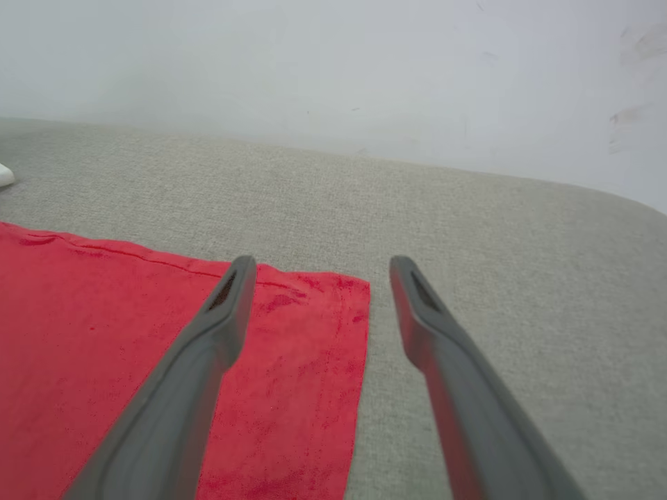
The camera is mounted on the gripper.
Between the surface at (442, 228) and the surface at (586, 467), the distance is 16.2 cm.
The surface at (79, 392) appears at a camera distance of 14.7 cm.
Looking through the camera, the surface at (586, 467) is about 15.1 cm away.
